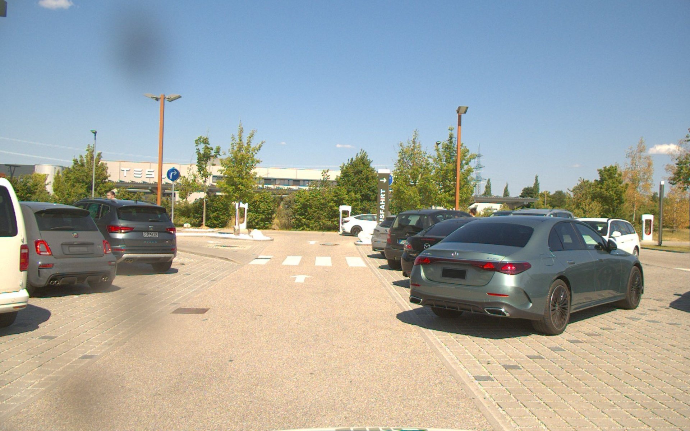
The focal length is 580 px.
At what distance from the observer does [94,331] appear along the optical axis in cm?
741

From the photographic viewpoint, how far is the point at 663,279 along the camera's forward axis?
13.8 meters

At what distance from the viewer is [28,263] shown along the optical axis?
6.94m

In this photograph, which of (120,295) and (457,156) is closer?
(120,295)

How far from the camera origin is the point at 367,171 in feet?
145

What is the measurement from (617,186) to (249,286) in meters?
41.1

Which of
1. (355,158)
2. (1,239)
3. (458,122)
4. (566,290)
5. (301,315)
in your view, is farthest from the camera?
(355,158)

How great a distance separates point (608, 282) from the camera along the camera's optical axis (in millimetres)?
8749

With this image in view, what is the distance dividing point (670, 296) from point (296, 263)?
32.1 ft

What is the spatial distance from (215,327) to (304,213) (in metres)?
34.2

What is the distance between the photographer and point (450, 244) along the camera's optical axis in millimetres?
7635

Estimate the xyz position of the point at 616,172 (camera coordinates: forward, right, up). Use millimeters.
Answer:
(46853, 21496, 3072)

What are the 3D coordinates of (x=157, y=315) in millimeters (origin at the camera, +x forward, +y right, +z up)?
(8534, -2838, -1455)

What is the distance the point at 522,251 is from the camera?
285 inches

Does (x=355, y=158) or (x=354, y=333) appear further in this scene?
(x=355, y=158)

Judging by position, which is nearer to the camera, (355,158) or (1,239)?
(1,239)

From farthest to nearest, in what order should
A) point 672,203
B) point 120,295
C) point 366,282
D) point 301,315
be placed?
point 672,203
point 366,282
point 120,295
point 301,315

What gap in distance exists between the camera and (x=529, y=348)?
263 inches

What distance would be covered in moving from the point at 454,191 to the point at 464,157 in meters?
1.67

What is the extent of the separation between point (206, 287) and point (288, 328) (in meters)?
4.56

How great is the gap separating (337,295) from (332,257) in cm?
854

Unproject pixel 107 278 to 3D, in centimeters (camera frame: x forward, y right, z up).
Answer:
(1015, -426, -111)

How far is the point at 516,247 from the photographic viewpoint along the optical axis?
7.38m
